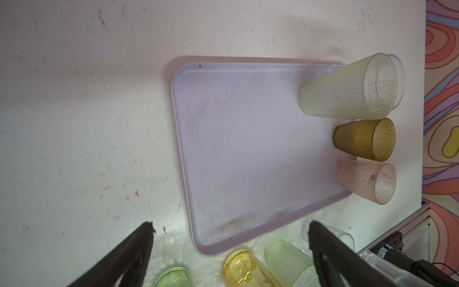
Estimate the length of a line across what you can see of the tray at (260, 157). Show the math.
True size ≈ 27.4 cm
Edge pixels: (254, 63), (277, 227)
Size in pixels = √((277 - 254)² + (227 - 63)²) = 166 px
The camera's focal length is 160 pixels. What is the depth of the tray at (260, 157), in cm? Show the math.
Depth = focal length × true size / size in pixels = 160 × 27.4 / 166 = 26.4 cm
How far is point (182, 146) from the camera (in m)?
0.227
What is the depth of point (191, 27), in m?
0.222
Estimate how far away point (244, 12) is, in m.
0.251
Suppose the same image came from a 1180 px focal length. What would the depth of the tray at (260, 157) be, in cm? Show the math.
Depth = focal length × true size / size in pixels = 1180 × 27.4 / 166 = 194.8 cm
